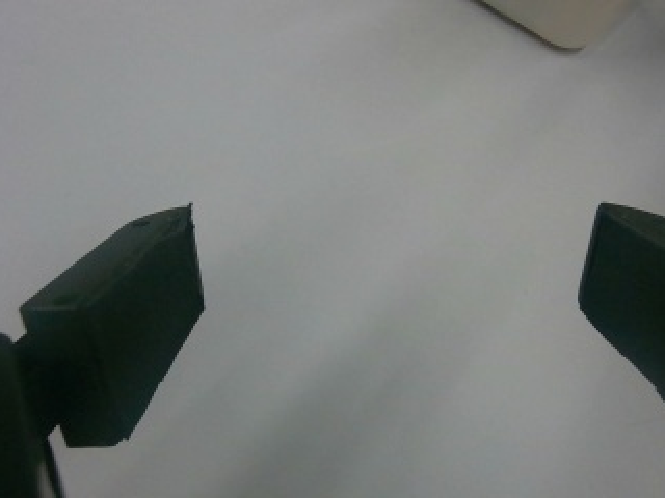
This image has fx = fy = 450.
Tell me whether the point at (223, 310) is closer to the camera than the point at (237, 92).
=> yes
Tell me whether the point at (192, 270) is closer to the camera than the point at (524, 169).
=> yes
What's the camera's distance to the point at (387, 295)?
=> approx. 20.0 centimetres
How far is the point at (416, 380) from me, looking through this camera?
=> approx. 18.2 centimetres
